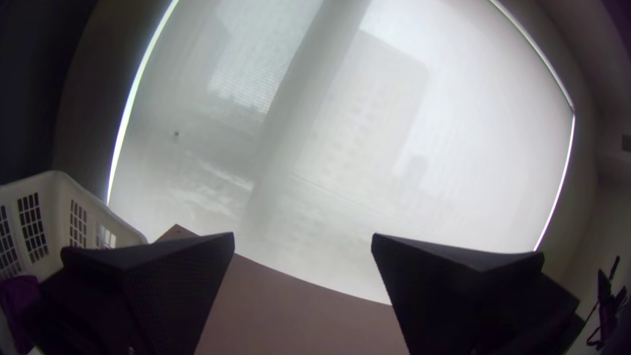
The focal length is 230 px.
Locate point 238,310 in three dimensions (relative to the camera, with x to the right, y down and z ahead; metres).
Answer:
(-0.139, 0.245, 0.361)

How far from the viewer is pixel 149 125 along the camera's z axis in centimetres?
57.4

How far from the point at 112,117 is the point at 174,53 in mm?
324

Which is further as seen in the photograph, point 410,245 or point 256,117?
point 256,117

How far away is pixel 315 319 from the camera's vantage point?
1.399 feet

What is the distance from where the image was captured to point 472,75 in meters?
0.626

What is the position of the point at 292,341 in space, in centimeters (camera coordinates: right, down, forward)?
(-3.8, 29.6, 34.4)

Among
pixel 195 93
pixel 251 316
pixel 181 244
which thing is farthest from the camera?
pixel 195 93

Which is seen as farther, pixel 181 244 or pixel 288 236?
pixel 288 236

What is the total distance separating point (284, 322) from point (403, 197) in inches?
19.60

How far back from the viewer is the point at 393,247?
89 millimetres

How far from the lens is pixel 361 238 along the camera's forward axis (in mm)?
692

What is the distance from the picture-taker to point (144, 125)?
0.573 metres

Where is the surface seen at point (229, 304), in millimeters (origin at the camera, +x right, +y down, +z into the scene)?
(-158, 236, 364)

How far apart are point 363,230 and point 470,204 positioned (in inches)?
16.96

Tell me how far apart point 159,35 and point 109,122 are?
349mm

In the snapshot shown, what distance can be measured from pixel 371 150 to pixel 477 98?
46.8cm

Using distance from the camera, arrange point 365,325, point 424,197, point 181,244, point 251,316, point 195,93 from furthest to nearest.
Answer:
point 424,197 → point 195,93 → point 365,325 → point 251,316 → point 181,244

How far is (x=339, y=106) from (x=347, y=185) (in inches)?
8.76

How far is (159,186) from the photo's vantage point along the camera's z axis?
23.85 inches

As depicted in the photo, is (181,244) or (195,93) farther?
(195,93)

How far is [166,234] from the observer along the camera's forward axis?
45.0 cm

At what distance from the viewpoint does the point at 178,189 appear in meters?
0.612
